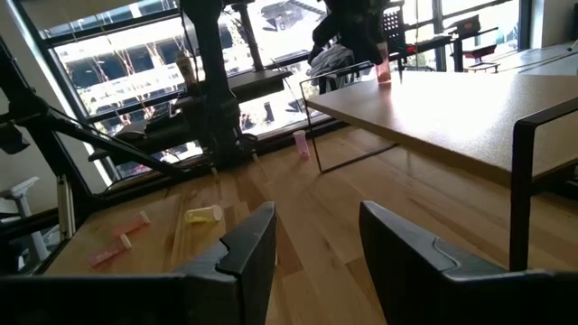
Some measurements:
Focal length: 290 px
<question>Sideways and up-down adjustment to point the claw at the bottle near (382, 69)?</question>
<answer>right: 0.132 metres, up: 0.031 metres</answer>
<question>How far ahead of your fingertips is the bottle near (382, 69), counting only the way the gripper faces?</question>
<answer>around 0.409 metres</answer>
